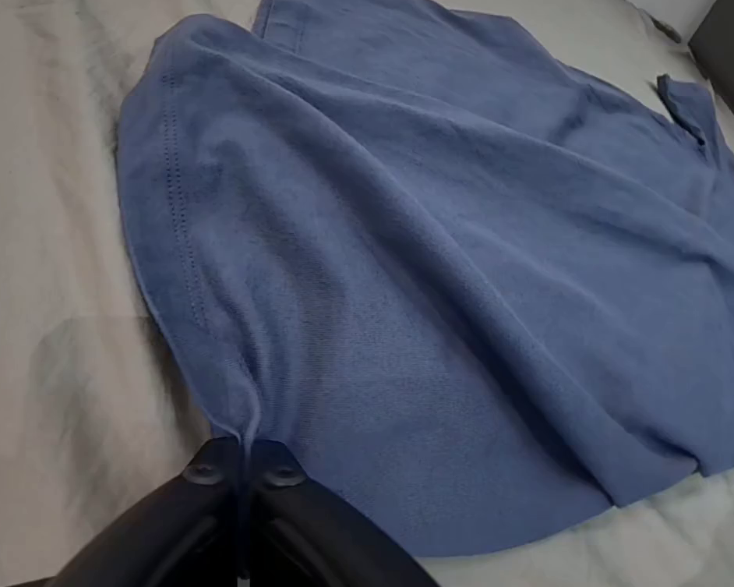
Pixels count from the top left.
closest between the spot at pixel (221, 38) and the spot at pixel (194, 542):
the spot at pixel (194, 542)
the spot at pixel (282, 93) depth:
6.0 inches
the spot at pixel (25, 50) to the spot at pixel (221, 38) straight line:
3.5 inches
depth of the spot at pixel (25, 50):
5.0 inches
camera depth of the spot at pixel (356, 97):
7.1 inches
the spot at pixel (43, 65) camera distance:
5.1 inches
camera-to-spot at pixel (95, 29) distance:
5.8 inches
